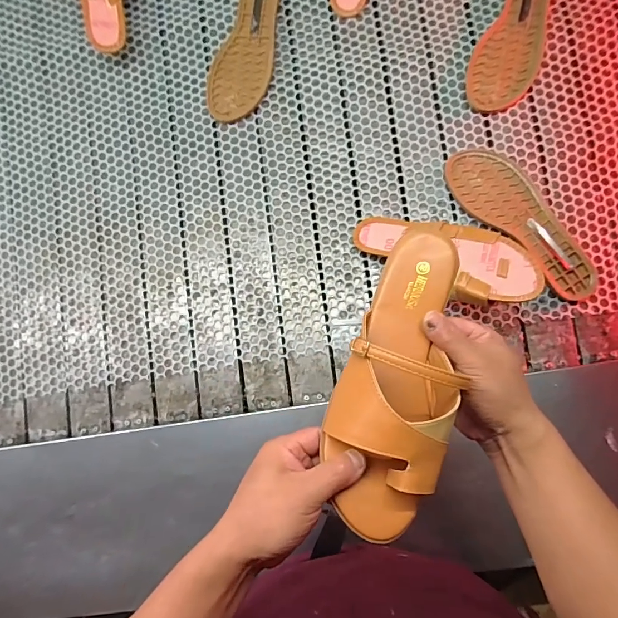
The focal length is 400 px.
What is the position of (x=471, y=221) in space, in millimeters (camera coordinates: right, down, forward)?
(229, -119, 568)

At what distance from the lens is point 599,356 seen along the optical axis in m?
0.512

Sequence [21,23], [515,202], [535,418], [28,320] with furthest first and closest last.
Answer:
[21,23]
[28,320]
[515,202]
[535,418]

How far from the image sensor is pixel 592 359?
51.3cm

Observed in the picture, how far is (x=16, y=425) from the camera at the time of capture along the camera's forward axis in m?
0.591

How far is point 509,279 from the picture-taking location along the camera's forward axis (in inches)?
18.43

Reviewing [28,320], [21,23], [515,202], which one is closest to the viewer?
[515,202]

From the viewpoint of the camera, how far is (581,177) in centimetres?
56.0

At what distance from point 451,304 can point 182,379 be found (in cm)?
39.8

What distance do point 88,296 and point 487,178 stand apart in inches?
23.77

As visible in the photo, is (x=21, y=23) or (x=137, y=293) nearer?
(x=137, y=293)

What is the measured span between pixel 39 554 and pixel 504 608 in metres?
0.609

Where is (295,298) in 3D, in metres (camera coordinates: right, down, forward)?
(-0.018, -0.011, 0.579)

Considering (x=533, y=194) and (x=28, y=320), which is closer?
(x=533, y=194)

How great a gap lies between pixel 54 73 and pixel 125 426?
0.565m

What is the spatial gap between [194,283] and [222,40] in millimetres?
374

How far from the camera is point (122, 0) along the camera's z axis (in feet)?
2.189

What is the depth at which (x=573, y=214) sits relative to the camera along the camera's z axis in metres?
0.549

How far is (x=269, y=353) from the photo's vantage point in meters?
0.567

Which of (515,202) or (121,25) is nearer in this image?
(515,202)

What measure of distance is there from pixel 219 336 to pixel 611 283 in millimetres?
547

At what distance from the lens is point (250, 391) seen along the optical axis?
56.1 centimetres

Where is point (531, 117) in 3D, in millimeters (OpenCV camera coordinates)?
(314, -263, 582)
